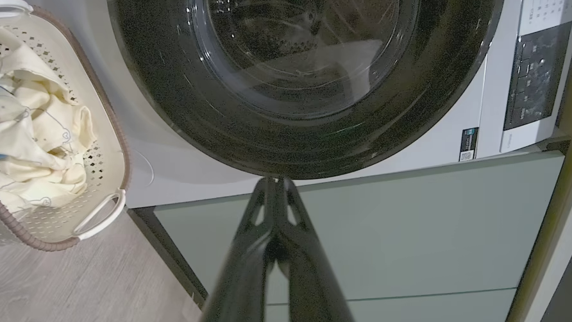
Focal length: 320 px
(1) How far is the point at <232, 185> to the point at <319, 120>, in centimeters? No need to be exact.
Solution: 21 centimeters
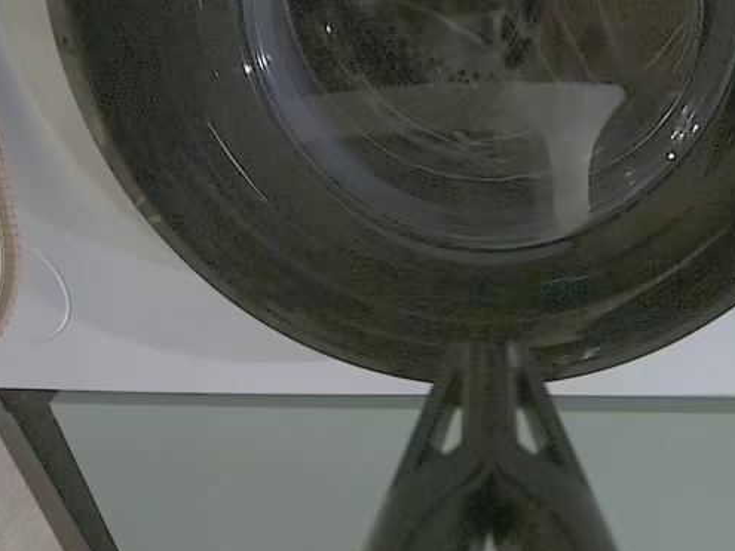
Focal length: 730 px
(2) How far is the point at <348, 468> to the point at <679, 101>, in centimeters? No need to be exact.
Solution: 40 centimeters
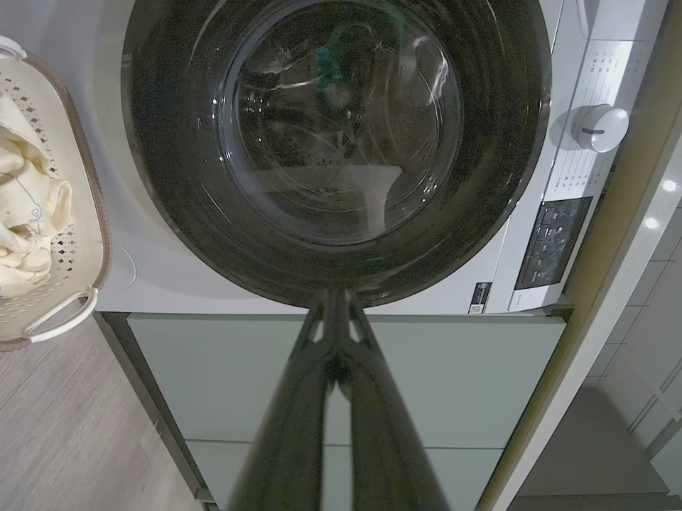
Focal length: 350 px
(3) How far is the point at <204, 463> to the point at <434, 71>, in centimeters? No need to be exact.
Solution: 102 centimeters
